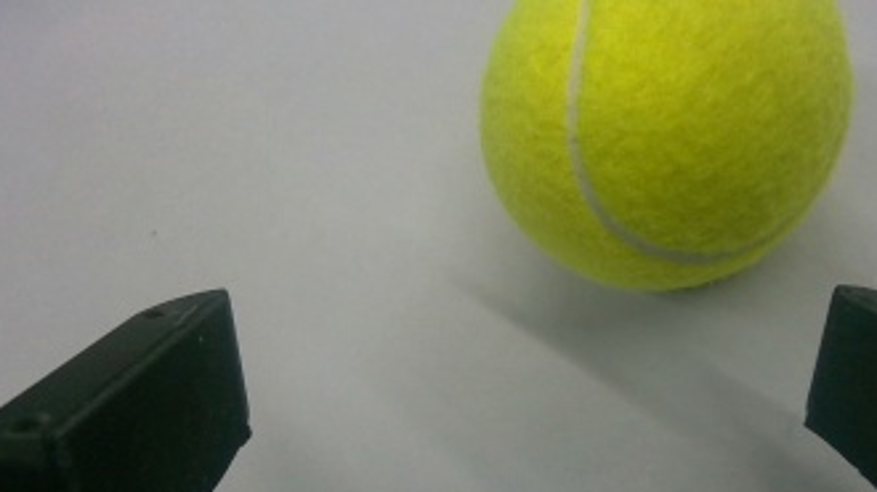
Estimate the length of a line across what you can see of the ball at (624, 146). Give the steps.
True size ≈ 5.8 cm
Edge pixels: (482, 146), (841, 146)
Size in the image = 841 - 482 = 359 px
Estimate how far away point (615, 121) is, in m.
0.083
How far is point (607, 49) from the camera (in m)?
0.082
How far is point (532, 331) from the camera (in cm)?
13.5
